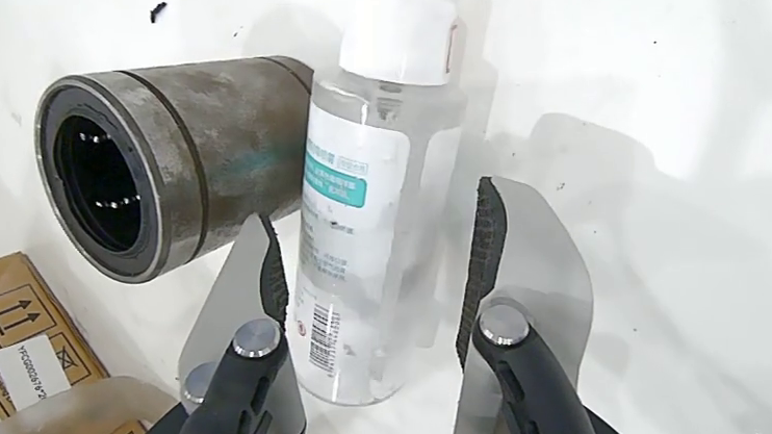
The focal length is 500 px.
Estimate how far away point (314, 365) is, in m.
0.141
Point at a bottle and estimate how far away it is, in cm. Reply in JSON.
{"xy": [385, 120], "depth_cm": 11.1}
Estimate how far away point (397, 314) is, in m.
0.137
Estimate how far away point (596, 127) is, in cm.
12.4
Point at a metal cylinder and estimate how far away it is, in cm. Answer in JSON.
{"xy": [153, 162], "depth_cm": 10.9}
